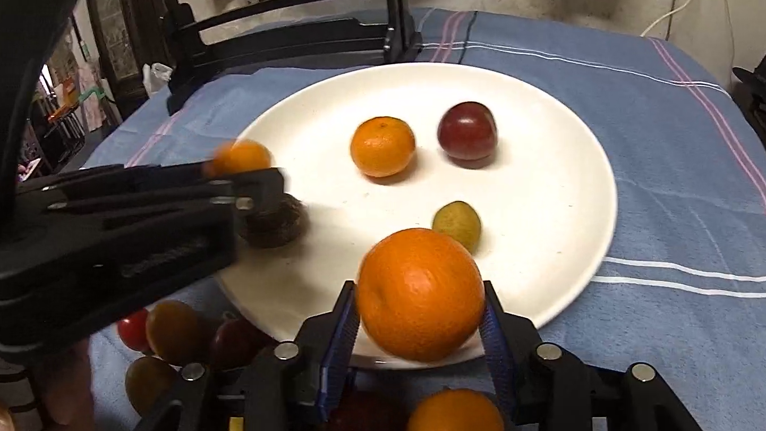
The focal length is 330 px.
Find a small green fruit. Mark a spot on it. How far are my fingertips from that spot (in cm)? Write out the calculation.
Where the fingertips would meet: pixel (421, 297), depth ≈ 12.9 cm
Small green fruit: pixel (456, 224), depth ≈ 15.6 cm
Forward = object depth - fingertip depth = 15.6 - 12.9 = 2.7 cm
Right of the fingertips ≈ 1.7 cm
Down from the fingertips ≈ -2.8 cm
Total distance = sqrt(forward^2 + right^2 + down^2) = sqrt(2.7^2 + 1.7^2 + (-2.8)^2) = 4.2 cm
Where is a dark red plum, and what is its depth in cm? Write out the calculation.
Position in the image: (467, 132)
Edges: (437, 134), (496, 134)
Size in pixels = 496 - 437 = 59 px
True size ≈ 3.8 cm
Depth = focal length * true size / size in pixels = 330 * 3.8 / 59 = 21.3 cm
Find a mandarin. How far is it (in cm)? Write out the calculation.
Position in the image: (383, 145)
Edges: (349, 147), (416, 147)
Size in pixels = 416 - 349 = 67 px
True size ≈ 4.2 cm
Depth = focal length * true size / size in pixels = 330 * 4.2 / 67 = 20.7 cm
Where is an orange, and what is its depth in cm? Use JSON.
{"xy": [420, 294], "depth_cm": 9.1}
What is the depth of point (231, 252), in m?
0.075
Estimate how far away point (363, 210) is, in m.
0.198
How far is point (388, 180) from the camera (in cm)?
21.3
